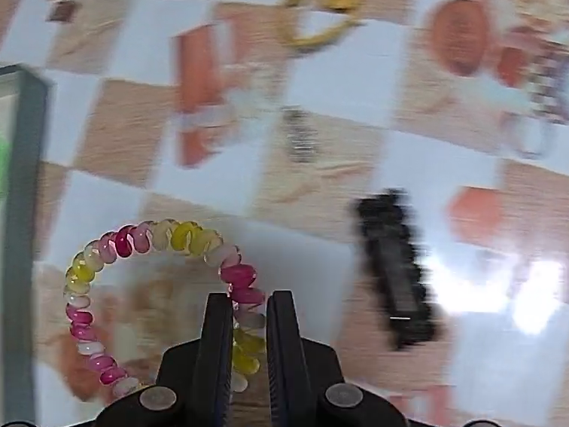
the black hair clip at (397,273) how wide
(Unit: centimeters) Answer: 2.8 cm
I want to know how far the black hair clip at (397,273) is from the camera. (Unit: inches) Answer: 8.6 in
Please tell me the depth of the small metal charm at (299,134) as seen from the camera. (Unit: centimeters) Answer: 25.5 cm
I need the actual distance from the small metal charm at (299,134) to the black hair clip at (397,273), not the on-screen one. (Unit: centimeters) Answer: 9.3 cm
